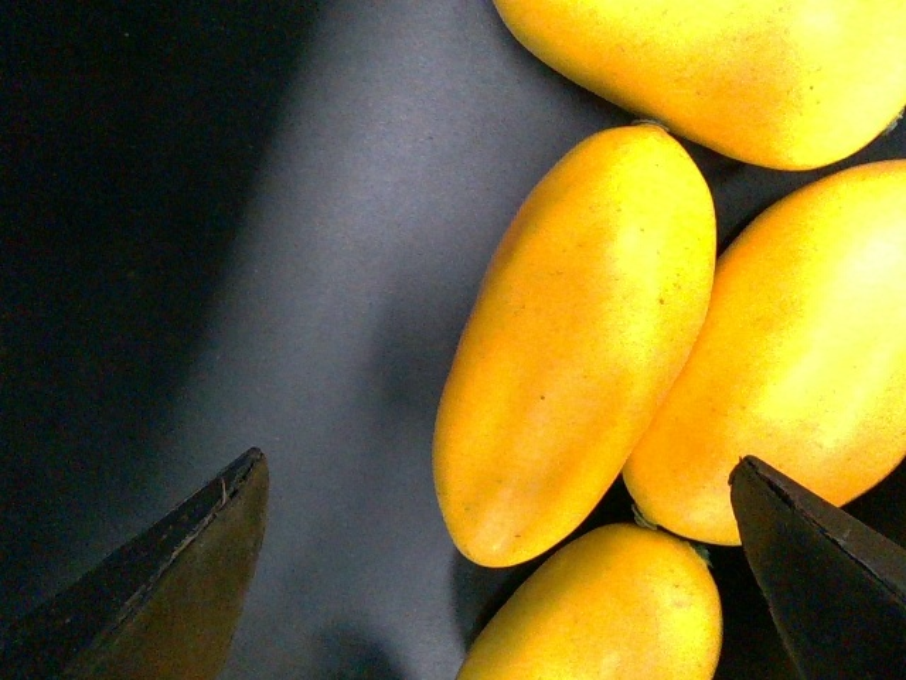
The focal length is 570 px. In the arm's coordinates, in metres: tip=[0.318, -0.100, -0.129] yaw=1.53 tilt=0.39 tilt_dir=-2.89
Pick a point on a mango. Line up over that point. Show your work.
Mango: pixel (579, 342)
Spot straight below the gripper: (502, 426)
Error right in the picture ≈ 0.015 m
Error up in the picture ≈ 0.021 m
Picture right, in the arm's axes = (cos(yaw), sin(yaw)) = (cos(1.53), sin(1.53)) = (0.041, 0.999)
Picture up, in the arm's axes = (-sin(yaw), cos(yaw)) = (-0.999, 0.041)
Move = error right × picture right + error up × picture up = 0.015 × (0.041, 0.999) + 0.021 × (-0.999, 0.041) = (-0.020, 0.016) m
New position = tip + move = (0.318, -0.100) + (-0.020, 0.016) = (0.298, -0.084) m
Length of the move = √((-0.020)² + 0.016²) = 0.026 m
Lined up before the move (within 0.02 m)? 0.026 ≥ 0.02, so no
